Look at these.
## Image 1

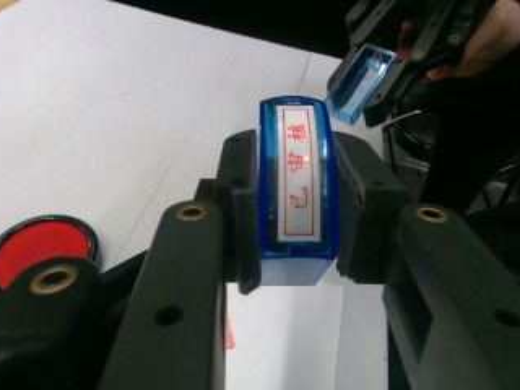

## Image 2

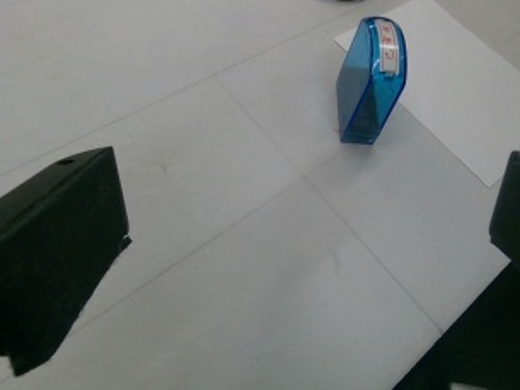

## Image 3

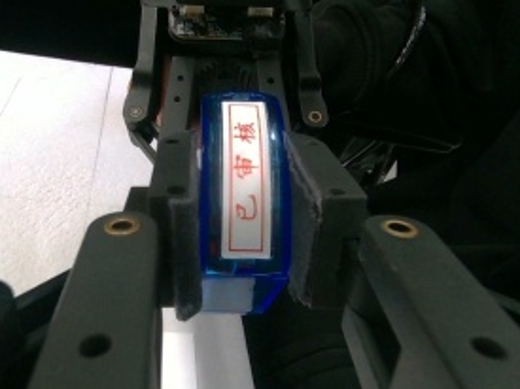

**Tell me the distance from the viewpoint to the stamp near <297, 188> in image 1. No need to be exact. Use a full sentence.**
Along the camera's viewing axis, the stamp near <297, 188> in image 1 is 3 inches out.

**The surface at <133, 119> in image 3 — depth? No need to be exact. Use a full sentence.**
Looking through the camera, the surface at <133, 119> in image 3 is about 6 inches away.

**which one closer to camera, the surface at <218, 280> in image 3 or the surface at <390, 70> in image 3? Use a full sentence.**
Comparing how far the surface at <218, 280> in image 3 and the surface at <390, 70> in image 3 are from the camera, the nearer is the surface at <218, 280> in image 3.

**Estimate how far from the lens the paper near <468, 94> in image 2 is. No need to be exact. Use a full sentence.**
The paper near <468, 94> in image 2 appears at a camera distance of 10 inches.

